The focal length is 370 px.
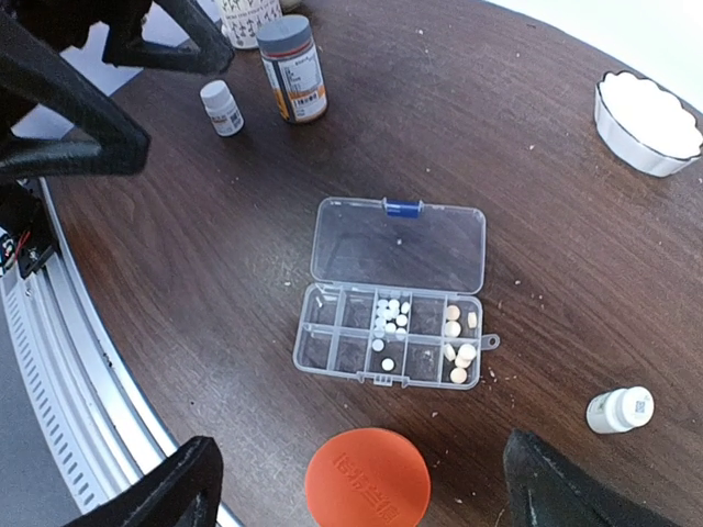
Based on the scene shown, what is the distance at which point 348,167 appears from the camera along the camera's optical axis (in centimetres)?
34.2

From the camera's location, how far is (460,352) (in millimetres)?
243

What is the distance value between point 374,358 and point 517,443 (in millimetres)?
170

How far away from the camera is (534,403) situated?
229 mm

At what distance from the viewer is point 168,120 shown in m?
0.42

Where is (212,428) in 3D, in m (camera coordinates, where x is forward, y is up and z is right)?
(0.245, -0.126, -0.108)

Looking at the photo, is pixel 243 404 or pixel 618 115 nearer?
pixel 243 404

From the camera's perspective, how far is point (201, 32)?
14.3cm

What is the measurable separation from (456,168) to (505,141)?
68 millimetres

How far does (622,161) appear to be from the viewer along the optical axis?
0.32 meters

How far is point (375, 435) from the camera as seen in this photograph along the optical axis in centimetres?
13.9

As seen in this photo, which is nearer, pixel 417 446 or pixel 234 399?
pixel 417 446

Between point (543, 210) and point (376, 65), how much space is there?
269 mm

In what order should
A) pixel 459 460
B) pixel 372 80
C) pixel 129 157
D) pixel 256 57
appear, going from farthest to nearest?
1. pixel 256 57
2. pixel 372 80
3. pixel 459 460
4. pixel 129 157

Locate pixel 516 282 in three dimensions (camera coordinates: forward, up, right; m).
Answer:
(0.273, -0.017, 0.125)

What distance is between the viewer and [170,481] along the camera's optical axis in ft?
0.22

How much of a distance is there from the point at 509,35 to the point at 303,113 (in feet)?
1.08

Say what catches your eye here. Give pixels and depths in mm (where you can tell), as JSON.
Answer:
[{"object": "dark table", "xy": [198, 253], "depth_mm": 318}, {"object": "small white bottle", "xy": [622, 410], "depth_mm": 175}, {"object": "capped orange bottle", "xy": [368, 480], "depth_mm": 130}, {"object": "clear organizer box", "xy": [330, 349]}]
